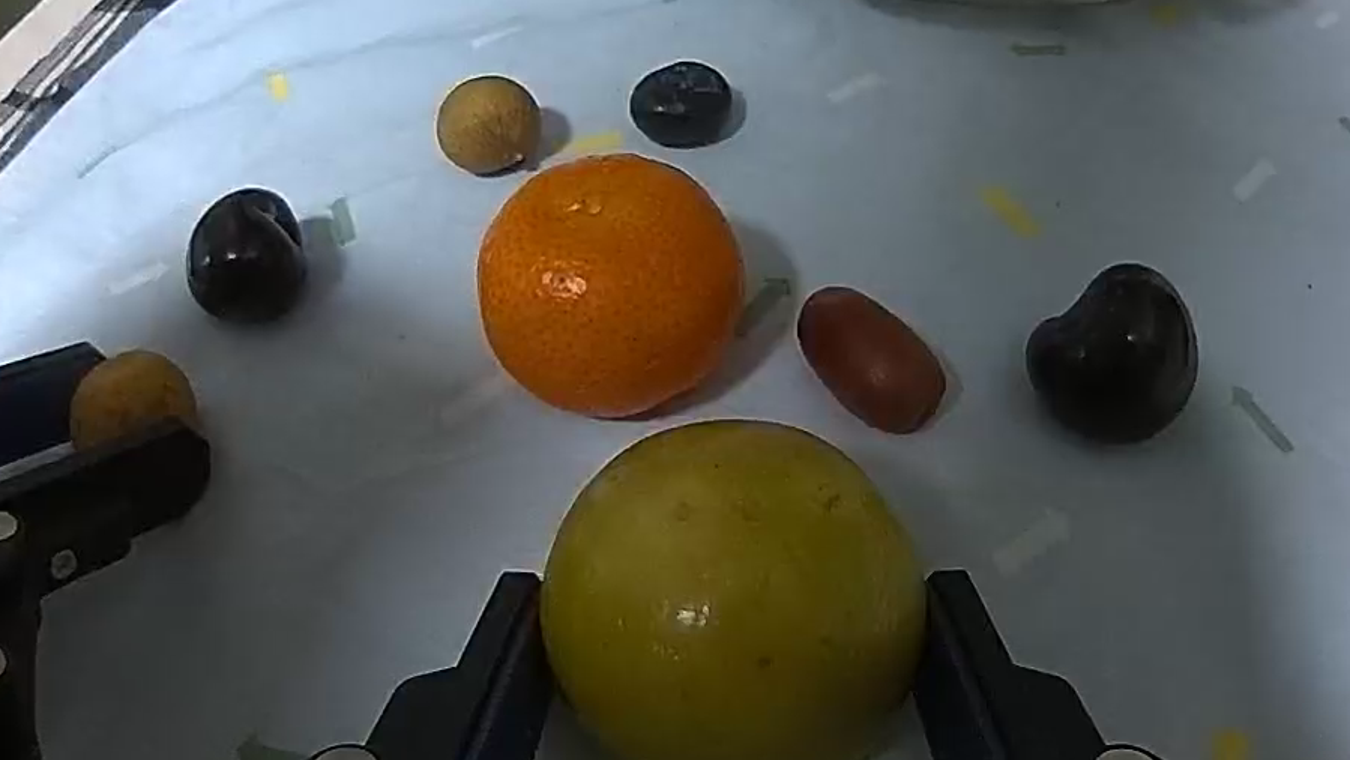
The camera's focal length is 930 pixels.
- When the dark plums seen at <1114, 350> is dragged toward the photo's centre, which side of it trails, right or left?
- Right
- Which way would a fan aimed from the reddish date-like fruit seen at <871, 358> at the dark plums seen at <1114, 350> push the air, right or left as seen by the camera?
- Right
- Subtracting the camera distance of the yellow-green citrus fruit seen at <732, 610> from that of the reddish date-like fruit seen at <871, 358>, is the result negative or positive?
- Positive
